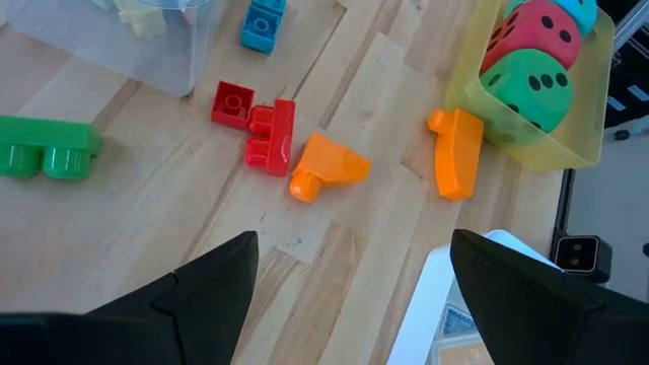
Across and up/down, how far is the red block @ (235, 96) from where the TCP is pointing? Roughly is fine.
9 cm left / 3 cm up
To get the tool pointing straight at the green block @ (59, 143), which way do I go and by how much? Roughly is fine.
20 cm left / 0 cm up
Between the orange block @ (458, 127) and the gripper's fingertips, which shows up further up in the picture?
the orange block @ (458, 127)
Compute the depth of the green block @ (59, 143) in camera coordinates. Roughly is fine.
23 cm
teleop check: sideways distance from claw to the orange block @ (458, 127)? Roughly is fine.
13 cm right
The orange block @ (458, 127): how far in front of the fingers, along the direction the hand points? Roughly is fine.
26 cm
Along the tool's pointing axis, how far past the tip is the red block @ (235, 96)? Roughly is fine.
20 cm
